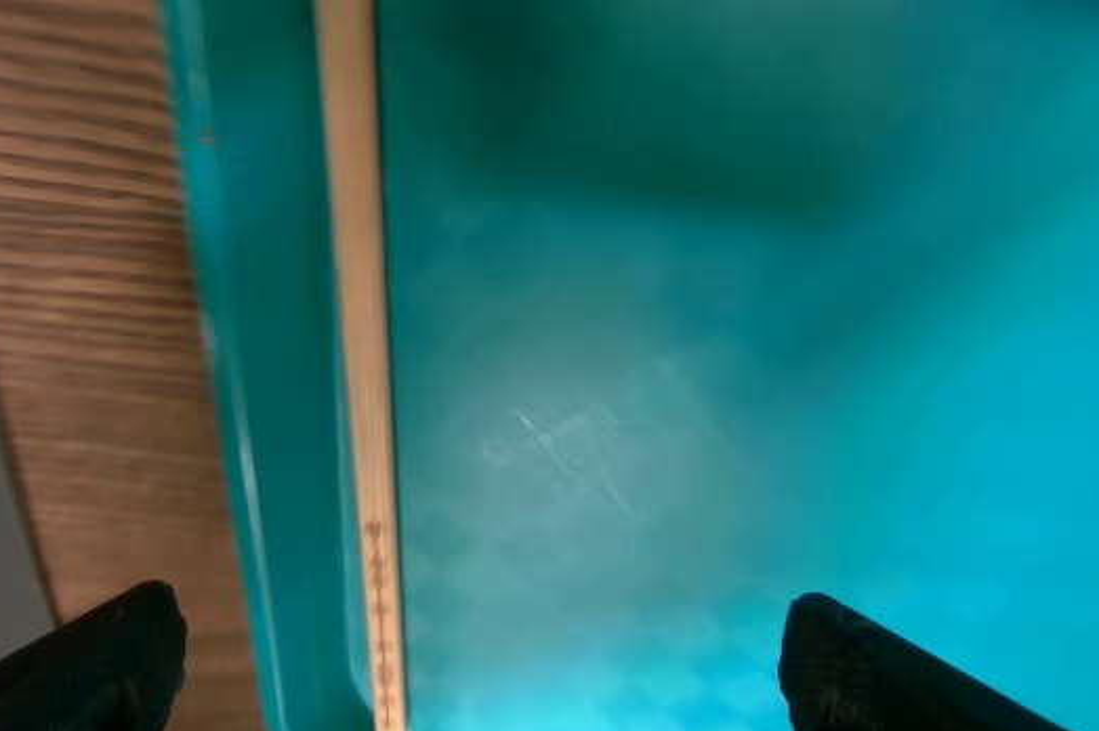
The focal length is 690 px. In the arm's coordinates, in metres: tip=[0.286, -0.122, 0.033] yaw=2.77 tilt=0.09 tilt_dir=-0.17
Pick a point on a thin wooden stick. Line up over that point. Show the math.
Thin wooden stick: pixel (360, 160)
Spot straight below the gripper: (498, 468)
Offset right in the picture ≈ -0.021 m
Offset up in the picture ≈ 0.056 m
Picture right, in the arm's axes = (cos(yaw), sin(yaw)) = (cos(2.77), sin(2.77)) = (-0.932, 0.363)
Picture up, in the arm's axes = (-sin(yaw), cos(yaw)) = (-0.363, -0.932)
Move = offset right * picture right + offset up * picture up = -0.021 * (-0.932, 0.363) + 0.056 * (-0.363, -0.932) = (-0.001, -0.060) m
Target = tip + move = (0.286, -0.122) + (-0.001, -0.060) = (0.285, -0.182) m
Distance to move = sqrt((-0.001)^2 + (-0.060)^2) = 0.060 m
Lined up before the move (within 0.02 m)? 0.060 >= 0.02, so no
